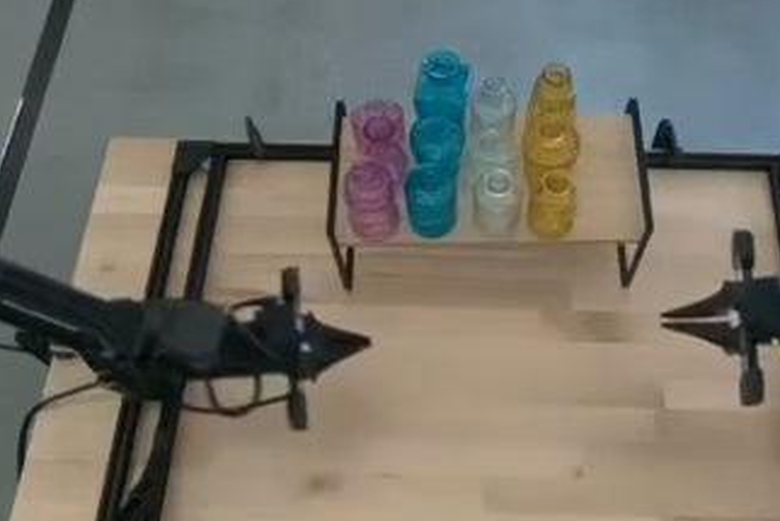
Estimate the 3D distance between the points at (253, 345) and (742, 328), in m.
0.522
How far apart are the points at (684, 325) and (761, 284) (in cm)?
10.5
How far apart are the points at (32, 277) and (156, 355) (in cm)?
14.4
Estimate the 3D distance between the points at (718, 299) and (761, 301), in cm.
7.3
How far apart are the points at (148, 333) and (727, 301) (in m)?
0.613
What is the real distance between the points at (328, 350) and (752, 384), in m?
0.454
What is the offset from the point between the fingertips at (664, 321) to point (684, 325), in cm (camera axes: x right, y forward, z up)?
1.7, -1.6, -0.4
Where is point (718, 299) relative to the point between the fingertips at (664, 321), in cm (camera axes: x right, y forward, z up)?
4.9, -2.9, 2.4
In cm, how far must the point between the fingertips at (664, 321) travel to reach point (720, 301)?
6.4
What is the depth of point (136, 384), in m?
0.929
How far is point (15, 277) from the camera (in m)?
0.776
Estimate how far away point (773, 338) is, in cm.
73.1
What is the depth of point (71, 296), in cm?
80.2
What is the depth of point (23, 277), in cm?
77.9
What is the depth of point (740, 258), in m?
0.802
